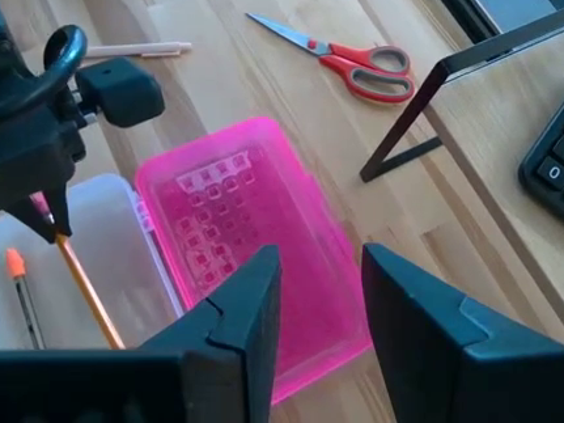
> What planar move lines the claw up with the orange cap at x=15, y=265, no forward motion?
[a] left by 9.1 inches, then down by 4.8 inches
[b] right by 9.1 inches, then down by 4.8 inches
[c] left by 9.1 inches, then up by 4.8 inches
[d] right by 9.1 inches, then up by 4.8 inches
a
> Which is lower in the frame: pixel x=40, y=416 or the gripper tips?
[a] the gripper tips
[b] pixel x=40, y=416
b
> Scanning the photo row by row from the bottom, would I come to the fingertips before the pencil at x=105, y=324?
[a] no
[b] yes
a
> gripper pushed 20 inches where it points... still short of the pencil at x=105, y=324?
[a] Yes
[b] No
b
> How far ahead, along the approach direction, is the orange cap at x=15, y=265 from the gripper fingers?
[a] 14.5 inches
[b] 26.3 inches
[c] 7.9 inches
c
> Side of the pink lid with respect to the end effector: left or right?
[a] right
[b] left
b
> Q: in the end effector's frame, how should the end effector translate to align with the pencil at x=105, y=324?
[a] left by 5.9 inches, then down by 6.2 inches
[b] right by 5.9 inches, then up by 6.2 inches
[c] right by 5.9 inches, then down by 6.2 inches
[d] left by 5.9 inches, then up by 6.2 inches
a
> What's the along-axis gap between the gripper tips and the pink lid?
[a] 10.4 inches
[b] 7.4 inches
a
